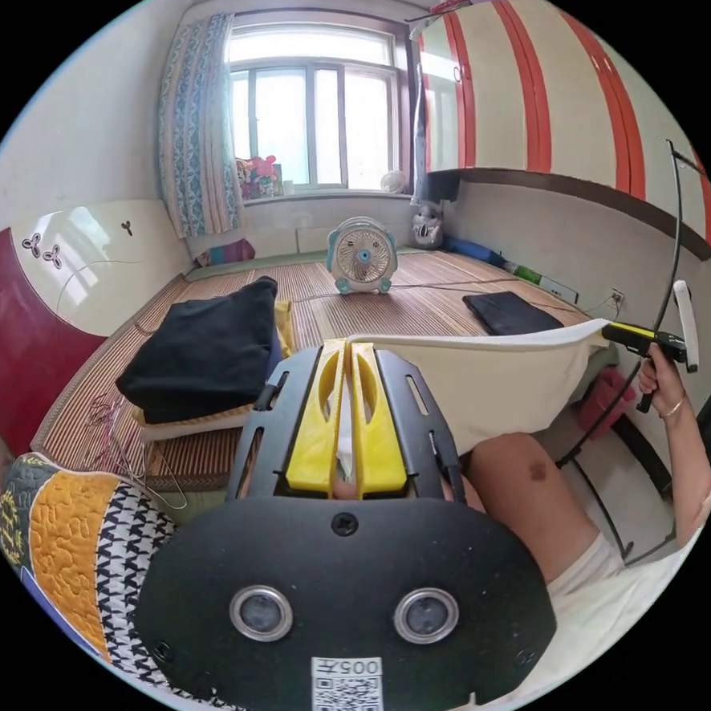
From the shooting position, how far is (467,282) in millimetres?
1094

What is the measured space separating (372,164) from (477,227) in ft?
3.71

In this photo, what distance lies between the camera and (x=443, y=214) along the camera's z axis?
1780 mm

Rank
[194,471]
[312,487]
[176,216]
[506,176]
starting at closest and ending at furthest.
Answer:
[312,487], [194,471], [506,176], [176,216]

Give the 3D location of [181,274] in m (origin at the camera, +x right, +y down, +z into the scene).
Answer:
(-1.243, -0.579, 1.265)

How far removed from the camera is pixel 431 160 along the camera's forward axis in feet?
4.06

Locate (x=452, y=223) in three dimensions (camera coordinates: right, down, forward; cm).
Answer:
(91.1, -122.3, 178.9)

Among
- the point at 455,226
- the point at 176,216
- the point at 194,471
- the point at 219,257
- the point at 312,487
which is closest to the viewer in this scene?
the point at 312,487

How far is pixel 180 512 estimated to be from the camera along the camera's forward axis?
0.26 meters

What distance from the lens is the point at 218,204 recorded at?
1.22m

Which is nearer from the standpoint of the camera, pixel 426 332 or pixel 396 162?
pixel 426 332

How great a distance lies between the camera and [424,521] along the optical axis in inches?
1.86

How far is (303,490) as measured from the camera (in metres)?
0.06

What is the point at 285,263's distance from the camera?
1.44 m

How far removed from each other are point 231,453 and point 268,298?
1.080ft

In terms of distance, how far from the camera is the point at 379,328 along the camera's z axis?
718 millimetres

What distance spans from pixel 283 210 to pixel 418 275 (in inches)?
46.68

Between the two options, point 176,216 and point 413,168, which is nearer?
point 176,216

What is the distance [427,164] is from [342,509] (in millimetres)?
2006

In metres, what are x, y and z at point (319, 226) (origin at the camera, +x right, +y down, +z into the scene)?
(-0.285, -1.049, 1.651)

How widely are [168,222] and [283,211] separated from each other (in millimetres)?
893

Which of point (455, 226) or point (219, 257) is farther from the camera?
point (455, 226)

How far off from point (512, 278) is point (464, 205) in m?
0.92
